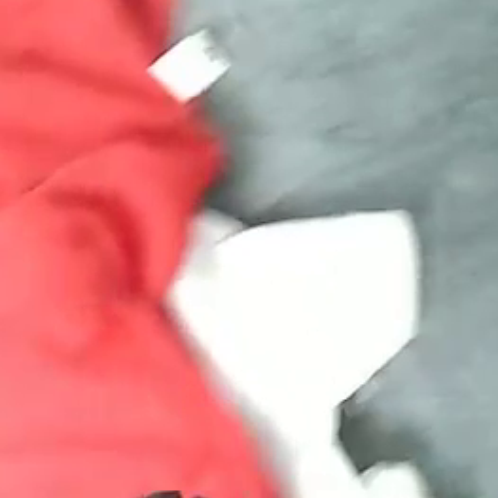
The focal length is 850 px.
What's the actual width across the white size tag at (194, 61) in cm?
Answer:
1.5 cm
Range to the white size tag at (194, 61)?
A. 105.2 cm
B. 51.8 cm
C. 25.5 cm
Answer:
C. 25.5 cm
